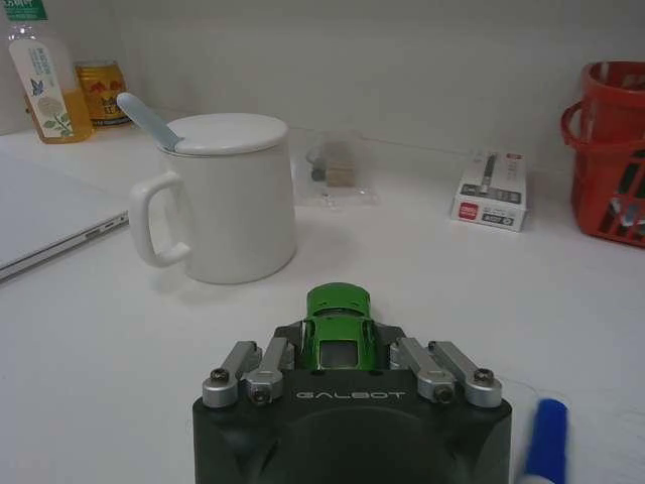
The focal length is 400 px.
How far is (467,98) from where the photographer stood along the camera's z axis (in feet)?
1.534

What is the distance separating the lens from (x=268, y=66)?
576mm

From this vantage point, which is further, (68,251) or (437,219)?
(437,219)

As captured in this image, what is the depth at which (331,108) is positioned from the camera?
0.559 meters

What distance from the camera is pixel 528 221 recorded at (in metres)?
0.347

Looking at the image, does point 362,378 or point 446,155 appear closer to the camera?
point 362,378

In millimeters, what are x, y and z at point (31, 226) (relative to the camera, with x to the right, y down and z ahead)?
(-233, -15, 317)

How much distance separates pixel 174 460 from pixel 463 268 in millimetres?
218

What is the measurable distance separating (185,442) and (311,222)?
0.211m

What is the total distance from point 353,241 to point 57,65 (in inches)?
18.15

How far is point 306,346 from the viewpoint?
18.9cm

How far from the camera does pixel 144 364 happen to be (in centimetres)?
21.0

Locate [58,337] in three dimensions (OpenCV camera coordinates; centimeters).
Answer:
(-15.0, 5.4, 22.6)

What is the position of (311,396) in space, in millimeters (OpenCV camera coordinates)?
(-2, 47, 123)

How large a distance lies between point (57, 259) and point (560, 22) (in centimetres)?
51.0

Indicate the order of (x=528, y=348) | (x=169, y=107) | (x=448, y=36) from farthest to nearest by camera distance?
(x=169, y=107) → (x=448, y=36) → (x=528, y=348)

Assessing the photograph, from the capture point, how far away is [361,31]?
49.1 centimetres

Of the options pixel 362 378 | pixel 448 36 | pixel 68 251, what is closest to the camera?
pixel 362 378

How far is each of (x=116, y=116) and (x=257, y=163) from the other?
0.469 metres

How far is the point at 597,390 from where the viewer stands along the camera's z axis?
0.196m

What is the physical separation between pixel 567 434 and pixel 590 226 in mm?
204

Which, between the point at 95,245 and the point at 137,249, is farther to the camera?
the point at 95,245

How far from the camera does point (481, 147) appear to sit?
486 mm
